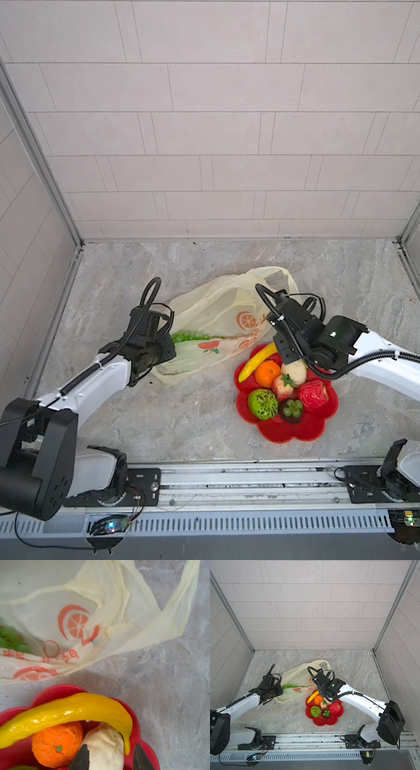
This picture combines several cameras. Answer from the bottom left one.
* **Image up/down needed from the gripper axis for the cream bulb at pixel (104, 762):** down
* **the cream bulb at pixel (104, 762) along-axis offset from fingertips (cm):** 4
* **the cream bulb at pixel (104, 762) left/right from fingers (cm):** left by 1
